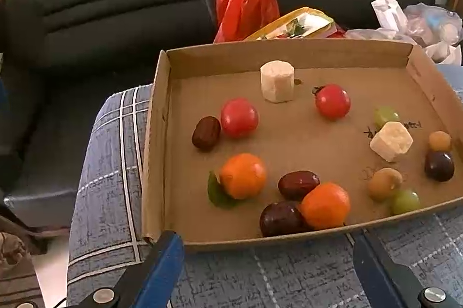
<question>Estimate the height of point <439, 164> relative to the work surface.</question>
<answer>2.4 centimetres</answer>
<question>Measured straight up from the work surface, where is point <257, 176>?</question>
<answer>2.9 centimetres</answer>
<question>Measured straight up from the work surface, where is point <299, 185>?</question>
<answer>2.0 centimetres</answer>
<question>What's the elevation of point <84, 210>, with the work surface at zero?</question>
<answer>0.0 centimetres</answer>
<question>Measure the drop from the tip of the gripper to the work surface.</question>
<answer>8.0 centimetres</answer>
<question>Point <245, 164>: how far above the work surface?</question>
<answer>3.3 centimetres</answer>
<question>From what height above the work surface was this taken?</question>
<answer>20.3 centimetres</answer>
